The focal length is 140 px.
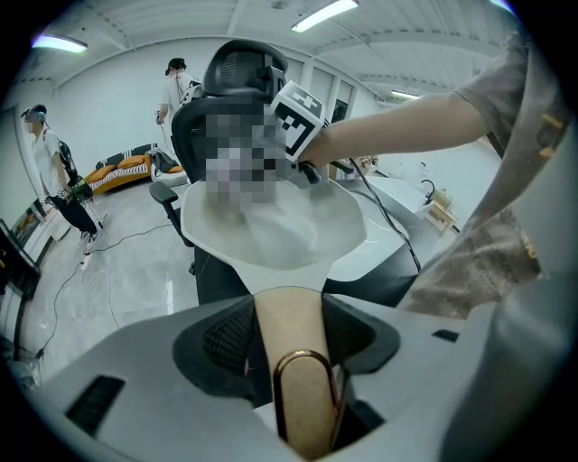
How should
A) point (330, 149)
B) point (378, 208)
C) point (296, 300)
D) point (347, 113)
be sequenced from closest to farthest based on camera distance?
point (296, 300)
point (330, 149)
point (378, 208)
point (347, 113)

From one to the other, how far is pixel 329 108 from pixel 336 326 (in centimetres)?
469.0

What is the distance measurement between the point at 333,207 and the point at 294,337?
0.253 metres

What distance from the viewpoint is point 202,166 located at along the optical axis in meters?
0.331

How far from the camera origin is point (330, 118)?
125.88 inches

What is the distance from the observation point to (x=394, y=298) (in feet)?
0.652

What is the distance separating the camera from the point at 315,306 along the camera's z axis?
87 mm

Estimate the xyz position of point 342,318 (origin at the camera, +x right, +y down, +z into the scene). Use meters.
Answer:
(0.029, 0.048, 0.062)

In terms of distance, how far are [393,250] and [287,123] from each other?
0.357 meters

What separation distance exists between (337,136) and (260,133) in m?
0.096

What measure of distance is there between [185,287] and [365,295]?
1259 millimetres

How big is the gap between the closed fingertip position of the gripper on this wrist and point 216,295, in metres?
0.141

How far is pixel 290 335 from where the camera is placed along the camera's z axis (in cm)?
7.3

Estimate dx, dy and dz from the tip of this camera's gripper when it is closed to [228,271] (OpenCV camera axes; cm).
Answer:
(-10.6, 1.5, 10.1)

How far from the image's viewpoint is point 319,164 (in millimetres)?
201

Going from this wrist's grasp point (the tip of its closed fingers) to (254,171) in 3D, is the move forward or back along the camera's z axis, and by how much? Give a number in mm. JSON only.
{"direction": "forward", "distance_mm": 110}

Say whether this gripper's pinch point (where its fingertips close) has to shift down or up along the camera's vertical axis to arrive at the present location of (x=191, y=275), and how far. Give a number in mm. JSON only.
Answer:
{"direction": "down", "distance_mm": 342}

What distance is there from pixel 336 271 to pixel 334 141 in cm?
21.1

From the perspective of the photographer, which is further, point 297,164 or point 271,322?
point 297,164

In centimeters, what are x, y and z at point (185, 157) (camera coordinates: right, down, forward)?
(-26.2, -18.7, 27.6)

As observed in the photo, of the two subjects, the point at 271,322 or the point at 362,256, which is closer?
the point at 271,322

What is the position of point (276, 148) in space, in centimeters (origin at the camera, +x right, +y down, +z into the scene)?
(-1.4, -10.7, 16.1)

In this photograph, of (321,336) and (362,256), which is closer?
(321,336)

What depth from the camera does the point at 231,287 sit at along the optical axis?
0.192 meters

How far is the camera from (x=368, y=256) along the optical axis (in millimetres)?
270

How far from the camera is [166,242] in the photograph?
3.850ft

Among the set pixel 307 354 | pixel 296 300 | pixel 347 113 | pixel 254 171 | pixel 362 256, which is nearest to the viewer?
pixel 307 354
